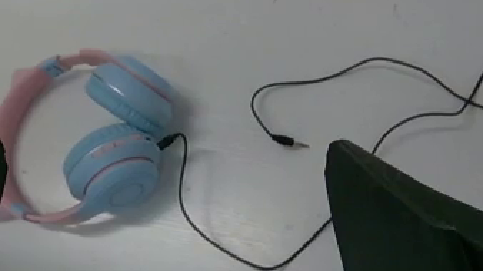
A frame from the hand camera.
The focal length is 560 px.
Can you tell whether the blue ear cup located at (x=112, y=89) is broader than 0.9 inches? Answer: yes
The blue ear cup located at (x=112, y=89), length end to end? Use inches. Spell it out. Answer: three inches
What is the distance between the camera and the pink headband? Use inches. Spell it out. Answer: twenty-four inches
